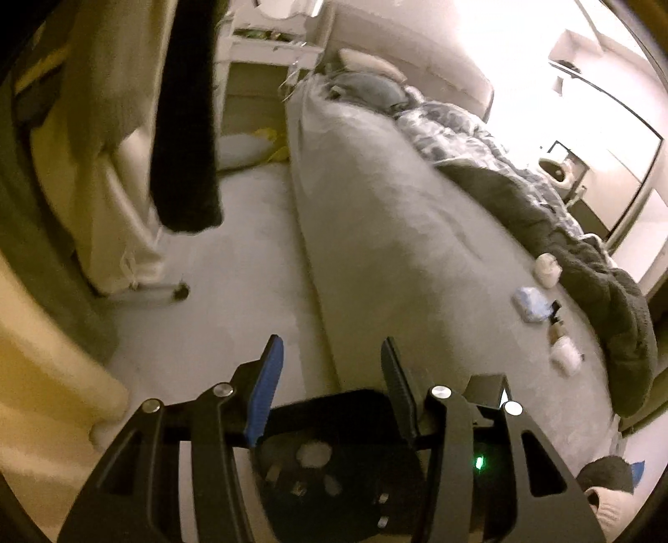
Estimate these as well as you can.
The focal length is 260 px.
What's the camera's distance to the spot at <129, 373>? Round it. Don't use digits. Forty-six centimetres
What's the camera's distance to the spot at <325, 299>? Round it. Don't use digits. Sixty-two centimetres
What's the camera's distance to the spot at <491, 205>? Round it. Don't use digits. Fifty-one centimetres
